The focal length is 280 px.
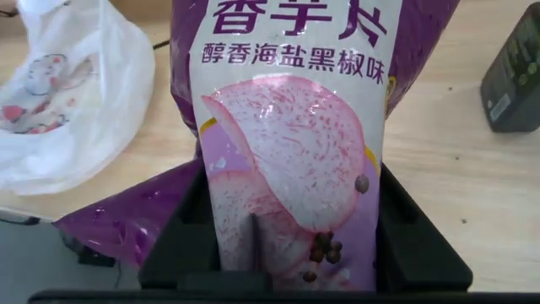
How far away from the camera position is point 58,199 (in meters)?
0.350

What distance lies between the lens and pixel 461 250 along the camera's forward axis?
0.774 feet

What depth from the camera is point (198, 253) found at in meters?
0.072

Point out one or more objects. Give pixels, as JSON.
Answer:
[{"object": "dark box", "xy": [513, 79]}, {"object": "snack bag", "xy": [291, 152]}]

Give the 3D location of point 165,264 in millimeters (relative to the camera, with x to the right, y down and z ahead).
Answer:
(-26, 29, 69)

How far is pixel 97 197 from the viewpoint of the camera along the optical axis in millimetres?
341

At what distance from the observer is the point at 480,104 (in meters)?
0.296

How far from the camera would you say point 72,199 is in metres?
0.345

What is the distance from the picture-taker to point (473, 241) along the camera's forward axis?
23.7cm

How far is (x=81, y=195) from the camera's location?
13.52 inches
